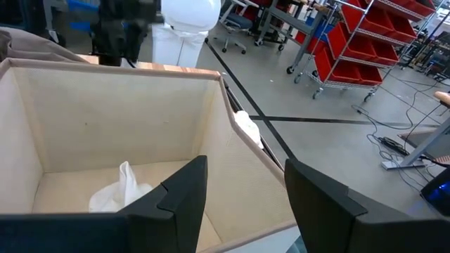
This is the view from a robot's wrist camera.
1. left shift needed to align gripper with the box at (106, 119)? Answer yes or no.
Yes.
2. If the hand keeps moving straight where it points, how far until the fingertips are level with the box at (106, 119)? [cm]
Approx. 22.0 centimeters.
